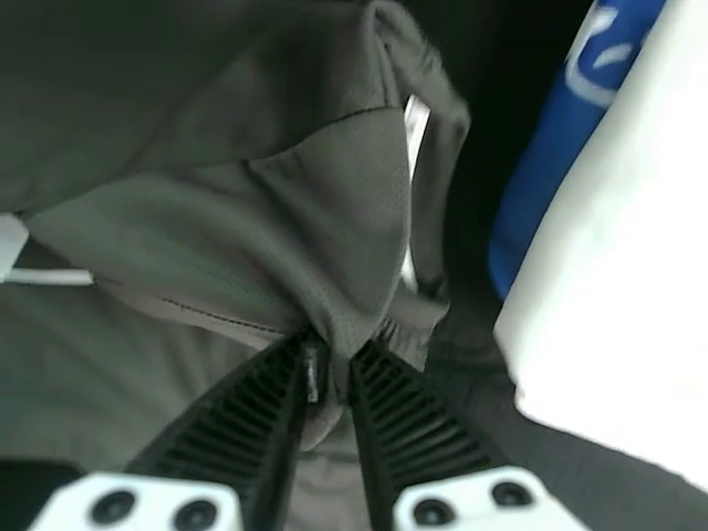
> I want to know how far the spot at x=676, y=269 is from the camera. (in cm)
Around 16.7 centimetres
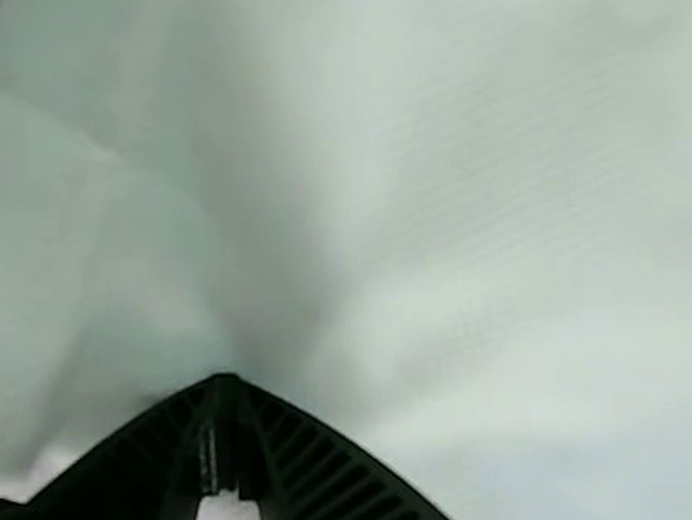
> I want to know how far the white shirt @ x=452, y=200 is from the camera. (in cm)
Around 14.2 centimetres
